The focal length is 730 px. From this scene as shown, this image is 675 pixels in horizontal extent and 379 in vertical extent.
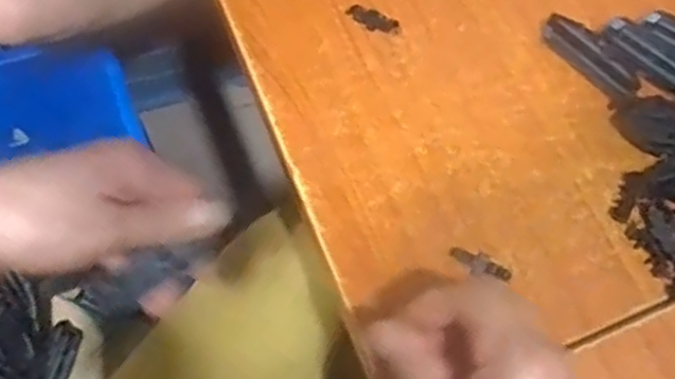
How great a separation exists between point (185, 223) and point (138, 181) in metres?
0.03

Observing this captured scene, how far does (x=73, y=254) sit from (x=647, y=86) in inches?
13.91

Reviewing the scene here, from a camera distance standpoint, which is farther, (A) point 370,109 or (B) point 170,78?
(B) point 170,78

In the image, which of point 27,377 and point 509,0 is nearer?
point 509,0

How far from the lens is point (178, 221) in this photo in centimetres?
36.7

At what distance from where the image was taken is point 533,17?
48.7 centimetres

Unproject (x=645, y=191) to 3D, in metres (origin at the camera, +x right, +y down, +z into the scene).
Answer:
(0.187, 0.001, 0.435)

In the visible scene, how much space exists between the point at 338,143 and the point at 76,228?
0.16 meters

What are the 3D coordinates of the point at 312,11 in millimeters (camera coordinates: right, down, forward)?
(-17, -119, 481)

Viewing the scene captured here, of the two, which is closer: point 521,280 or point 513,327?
point 513,327

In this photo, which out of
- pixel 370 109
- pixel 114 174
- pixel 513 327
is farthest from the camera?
pixel 370 109

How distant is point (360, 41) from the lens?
472 mm

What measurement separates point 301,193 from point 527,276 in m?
0.14

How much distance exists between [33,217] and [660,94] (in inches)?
14.55

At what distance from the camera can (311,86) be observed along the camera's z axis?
18.17 inches

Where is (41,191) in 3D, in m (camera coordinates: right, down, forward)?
(-0.133, 0.000, 0.337)

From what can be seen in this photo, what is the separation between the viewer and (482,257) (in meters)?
0.42

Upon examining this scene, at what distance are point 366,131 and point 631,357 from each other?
0.652 feet

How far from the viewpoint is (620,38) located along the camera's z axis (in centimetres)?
46.9

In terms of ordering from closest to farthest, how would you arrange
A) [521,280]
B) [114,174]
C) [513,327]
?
[513,327] → [114,174] → [521,280]

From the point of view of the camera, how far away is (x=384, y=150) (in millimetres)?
446

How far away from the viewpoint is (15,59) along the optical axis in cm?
82.8

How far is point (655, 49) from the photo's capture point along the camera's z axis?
1.530ft
